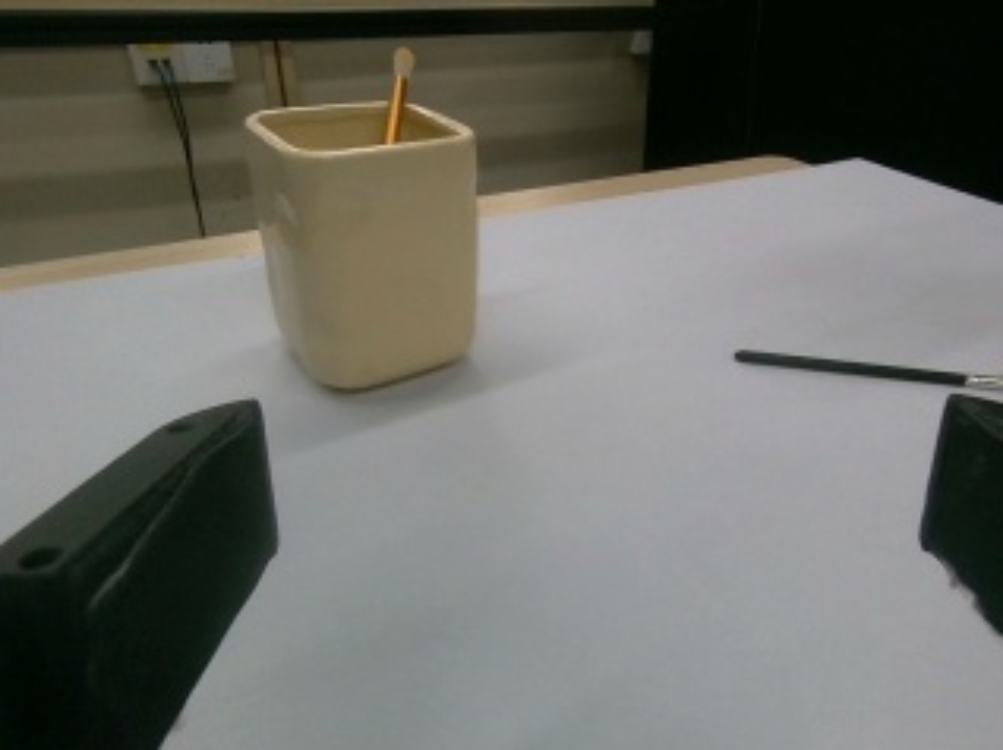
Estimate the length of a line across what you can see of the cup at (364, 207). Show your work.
Physical span ≈ 13.4 cm
Opposite edges: (358, 107), (377, 386)
Span in pixels = √((377 - 358)² + (386 - 107)²) = 280 px
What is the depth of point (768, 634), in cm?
21.4
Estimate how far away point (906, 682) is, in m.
0.202
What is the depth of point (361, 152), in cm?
25.5
